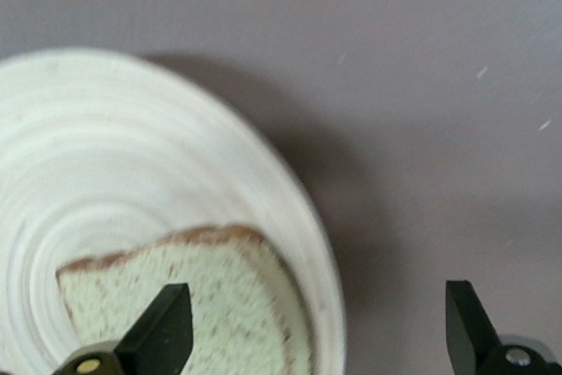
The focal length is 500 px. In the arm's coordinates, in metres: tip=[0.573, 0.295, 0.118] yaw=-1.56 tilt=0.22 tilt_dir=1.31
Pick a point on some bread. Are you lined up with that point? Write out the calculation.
Bread: at (249, 370)
Where the gripper would land: (373, 213)
Offset right in the image ~ -0.057 m
Offset up in the image ~ -0.072 m
Image right, in the arm's axes = (cos(yaw), sin(yaw)) = (cos(-1.56), sin(-1.56)) = (0.011, -1.000)
Image up, in the arm's axes = (-sin(yaw), cos(yaw)) = (1.000, 0.011)
Move = offset right * image right + offset up * image up = -0.057 * (0.011, -1.000) + (-0.072) * (1.000, 0.011) = (-0.073, 0.056) m
New position = tip + move = (0.573, 0.295) + (-0.073, 0.056) = (0.500, 0.351) m
Length of the move = sqrt((-0.073)**2 + 0.056**2) = 0.092 m
Lined up (within 0.02 m)? 0.092 >= 0.02, so no
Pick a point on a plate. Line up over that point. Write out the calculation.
Plate: at (77, 152)
Where the gripper would land: (373, 213)
Offset right in the image ~ -0.164 m
Offset up in the image ~ 0.033 m
Image right, in the arm's axes = (cos(yaw), sin(yaw)) = (cos(-1.56), sin(-1.56)) = (0.011, -1.000)
Image up, in the arm's axes = (-sin(yaw), cos(yaw)) = (1.000, 0.011)
Move = offset right * image right + offset up * image up = -0.164 * (0.011, -1.000) + 0.033 * (1.000, 0.011) = (0.031, 0.164) m
New position = tip + move = (0.573, 0.295) + (0.031, 0.164) = (0.604, 0.459) m
Length of the move = sqrt(0.031**2 + 0.164**2) = 0.167 m
Lined up before moving (within 0.02 m)? 0.167 >= 0.02, so no
